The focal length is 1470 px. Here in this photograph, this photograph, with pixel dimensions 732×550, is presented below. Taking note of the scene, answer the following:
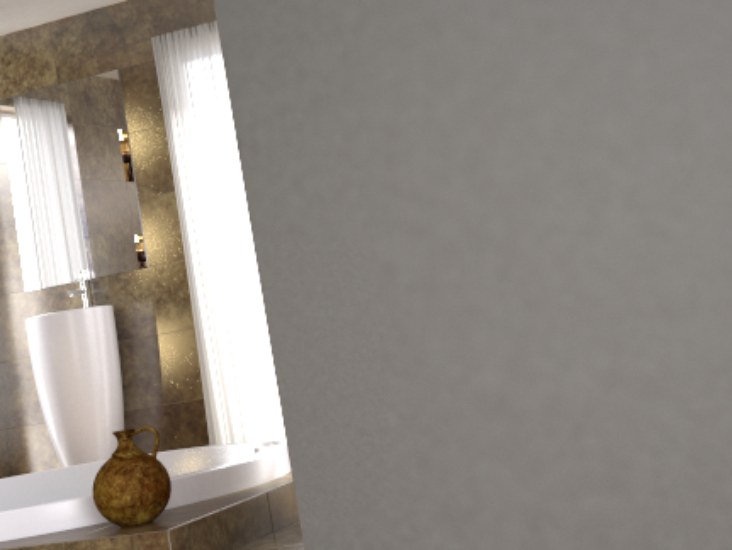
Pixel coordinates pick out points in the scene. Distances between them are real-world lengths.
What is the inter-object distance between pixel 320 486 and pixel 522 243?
2.28ft

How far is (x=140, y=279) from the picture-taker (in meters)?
7.73

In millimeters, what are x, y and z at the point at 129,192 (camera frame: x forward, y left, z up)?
(7735, 1251, 434)

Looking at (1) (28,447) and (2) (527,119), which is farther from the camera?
(1) (28,447)

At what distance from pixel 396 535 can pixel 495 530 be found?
0.70 ft

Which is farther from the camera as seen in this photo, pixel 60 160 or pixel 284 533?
pixel 60 160

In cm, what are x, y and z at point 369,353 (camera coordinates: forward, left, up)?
(324, 0, -16)

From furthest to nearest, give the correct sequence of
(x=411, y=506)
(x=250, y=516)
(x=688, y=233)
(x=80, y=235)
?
1. (x=80, y=235)
2. (x=250, y=516)
3. (x=411, y=506)
4. (x=688, y=233)

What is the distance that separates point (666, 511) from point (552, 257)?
1.76ft

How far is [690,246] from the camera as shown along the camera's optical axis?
3002 millimetres

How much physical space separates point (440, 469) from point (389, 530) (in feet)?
0.58

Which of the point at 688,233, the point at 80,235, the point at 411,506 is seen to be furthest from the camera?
the point at 80,235

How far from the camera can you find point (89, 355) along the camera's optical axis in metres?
7.43

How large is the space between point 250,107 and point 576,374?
0.92m

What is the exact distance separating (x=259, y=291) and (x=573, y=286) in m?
4.48

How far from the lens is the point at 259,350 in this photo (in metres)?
7.47

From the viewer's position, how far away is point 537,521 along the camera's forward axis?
3127 millimetres

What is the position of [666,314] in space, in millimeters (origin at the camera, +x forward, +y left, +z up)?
(3024, -593, -71)

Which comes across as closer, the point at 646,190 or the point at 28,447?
the point at 646,190

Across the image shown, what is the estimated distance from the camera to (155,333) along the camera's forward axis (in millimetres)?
7713

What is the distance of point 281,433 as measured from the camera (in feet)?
24.4

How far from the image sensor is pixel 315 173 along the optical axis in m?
3.27

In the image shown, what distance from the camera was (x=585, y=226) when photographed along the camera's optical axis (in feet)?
10.1
